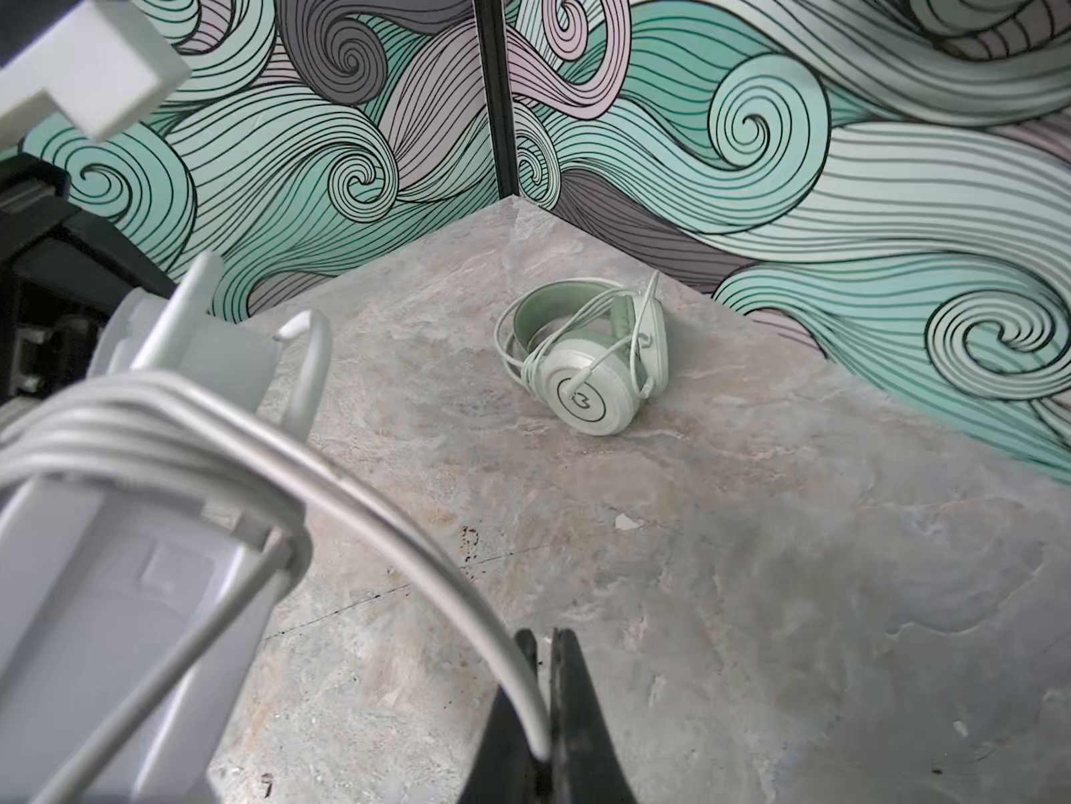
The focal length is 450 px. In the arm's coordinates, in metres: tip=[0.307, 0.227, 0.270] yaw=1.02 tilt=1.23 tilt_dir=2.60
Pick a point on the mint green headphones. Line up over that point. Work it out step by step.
Mint green headphones: pixel (583, 356)
Spot straight below the gripper: (552, 790)
Gap right in the image ~ 0.036 m
Gap up in the image ~ 0.273 m
Image right, in the arm's axes = (cos(yaw), sin(yaw)) = (cos(1.02), sin(1.02)) = (0.523, 0.852)
Image up, in the arm's axes = (-sin(yaw), cos(yaw)) = (-0.852, 0.523)
Move = gap right * image right + gap up * image up = 0.036 * (0.523, 0.852) + 0.273 * (-0.852, 0.523) = (-0.214, 0.173) m
Goal = tip + move = (0.307, 0.227) + (-0.214, 0.173) = (0.093, 0.400) m
Length of the move = sqrt((-0.214)**2 + 0.173**2) = 0.275 m
Lined up already (within 0.02 m)? 0.275 >= 0.02, so no
